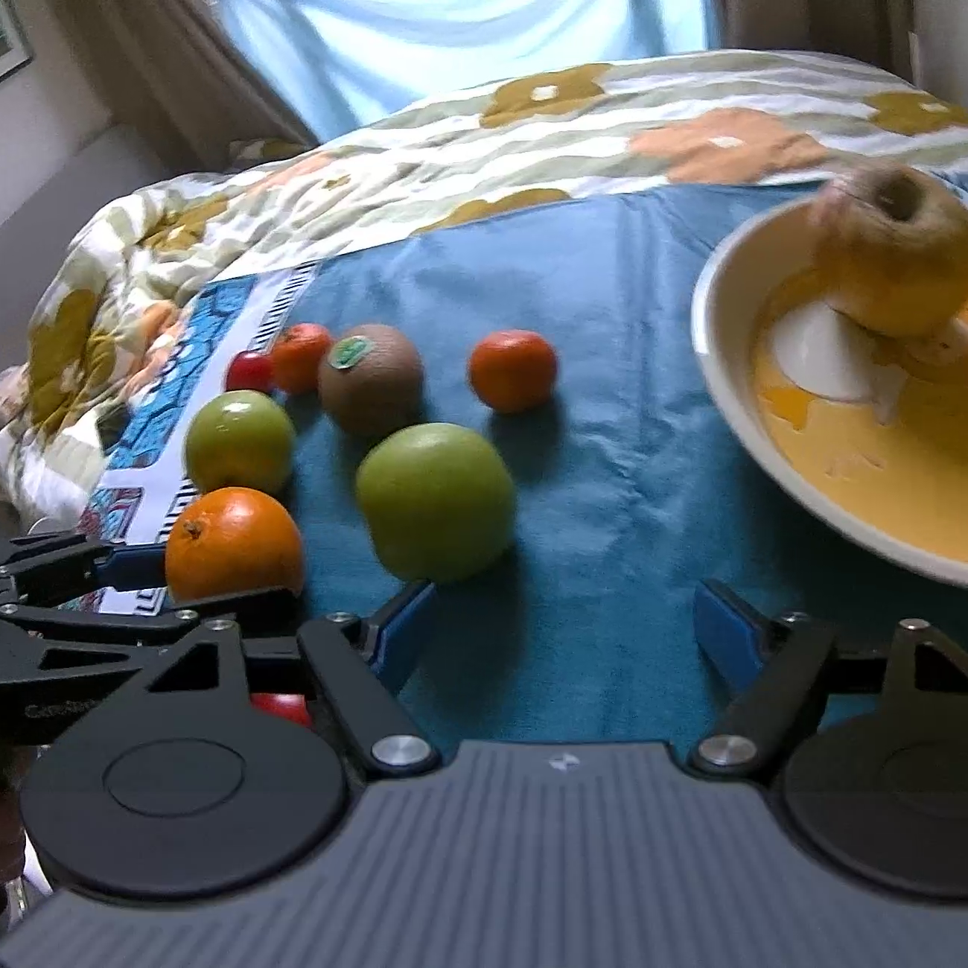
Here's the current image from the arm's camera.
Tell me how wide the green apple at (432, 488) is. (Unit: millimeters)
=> Roughly 49 mm.
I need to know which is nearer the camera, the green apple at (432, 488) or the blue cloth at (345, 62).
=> That would be the green apple.
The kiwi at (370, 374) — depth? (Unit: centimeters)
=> I'd say 22.1 cm.
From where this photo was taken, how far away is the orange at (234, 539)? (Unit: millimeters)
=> 175 mm or so.
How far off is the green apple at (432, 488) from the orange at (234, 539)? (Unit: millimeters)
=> Approximately 82 mm.
